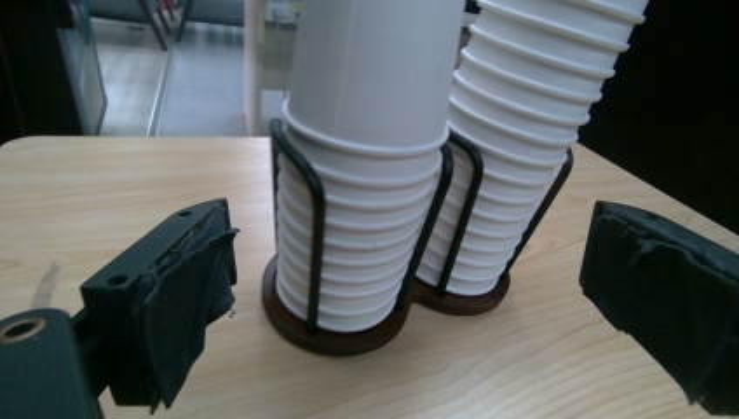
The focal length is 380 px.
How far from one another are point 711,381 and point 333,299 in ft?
0.583

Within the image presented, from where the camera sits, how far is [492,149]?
222mm

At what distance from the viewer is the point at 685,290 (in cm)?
6.7

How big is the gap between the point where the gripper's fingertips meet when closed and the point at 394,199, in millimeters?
74

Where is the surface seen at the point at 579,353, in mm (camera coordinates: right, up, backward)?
(154, -105, -276)

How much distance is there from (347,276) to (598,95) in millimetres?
174

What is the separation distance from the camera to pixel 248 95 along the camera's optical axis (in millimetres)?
1802

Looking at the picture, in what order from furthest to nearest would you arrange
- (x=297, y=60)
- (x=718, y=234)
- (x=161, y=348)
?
1. (x=718, y=234)
2. (x=297, y=60)
3. (x=161, y=348)

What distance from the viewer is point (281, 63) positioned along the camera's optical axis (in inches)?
59.36

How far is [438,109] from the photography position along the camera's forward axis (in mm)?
177

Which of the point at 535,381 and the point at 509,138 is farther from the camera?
the point at 535,381

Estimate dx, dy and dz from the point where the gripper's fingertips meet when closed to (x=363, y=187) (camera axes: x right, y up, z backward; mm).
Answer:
(-12, 18, -64)

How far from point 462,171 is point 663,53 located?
53.75 inches

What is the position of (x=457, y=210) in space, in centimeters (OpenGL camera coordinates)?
(5.8, 0.0, -24.8)

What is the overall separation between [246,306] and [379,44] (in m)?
0.192

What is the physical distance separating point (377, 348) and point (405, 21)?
0.193 metres

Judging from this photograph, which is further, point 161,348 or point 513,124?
point 513,124

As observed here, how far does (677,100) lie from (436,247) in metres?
1.310

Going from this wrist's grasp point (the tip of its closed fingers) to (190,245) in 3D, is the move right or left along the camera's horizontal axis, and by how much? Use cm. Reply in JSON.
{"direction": "left", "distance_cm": 4.6}

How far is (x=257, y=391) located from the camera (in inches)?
8.32

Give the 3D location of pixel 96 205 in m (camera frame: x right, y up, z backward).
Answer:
(-0.230, 0.004, -0.316)

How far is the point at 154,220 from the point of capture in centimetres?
31.3

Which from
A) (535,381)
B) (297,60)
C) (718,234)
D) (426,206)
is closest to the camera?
(297,60)

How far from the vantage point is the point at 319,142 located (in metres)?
0.168

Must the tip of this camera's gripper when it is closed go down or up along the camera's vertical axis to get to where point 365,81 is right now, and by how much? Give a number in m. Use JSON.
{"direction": "up", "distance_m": 0.060}

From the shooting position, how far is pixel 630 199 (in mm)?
519

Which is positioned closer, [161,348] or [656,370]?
[161,348]
